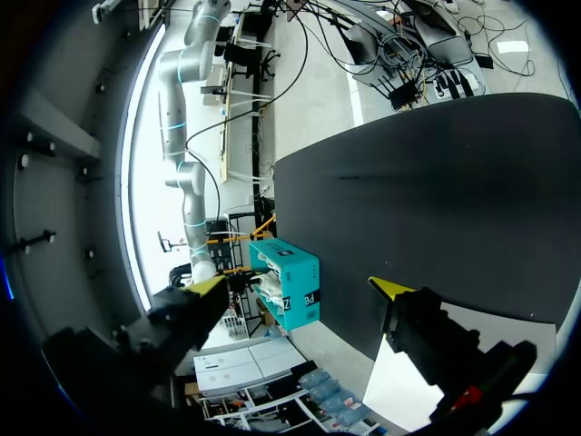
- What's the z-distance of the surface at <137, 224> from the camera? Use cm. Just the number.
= 244.6
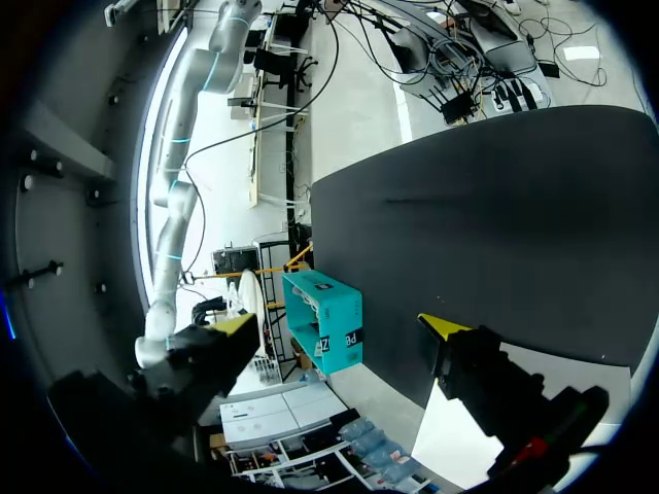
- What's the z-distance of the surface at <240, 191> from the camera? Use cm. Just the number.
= 306.3
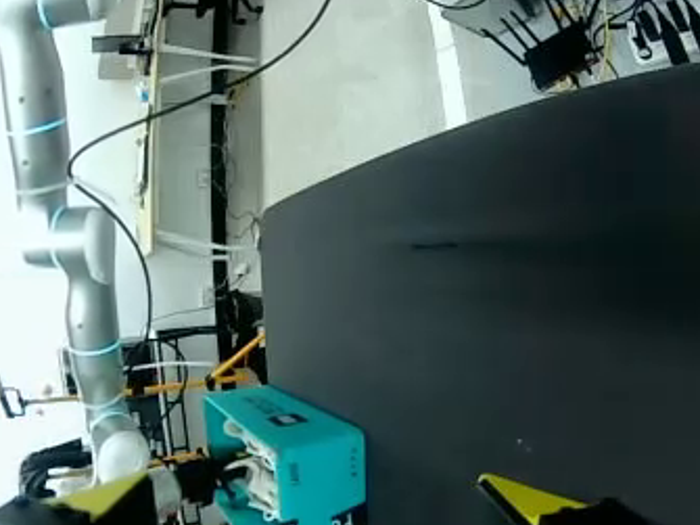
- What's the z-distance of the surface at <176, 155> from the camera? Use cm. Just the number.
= 332.3
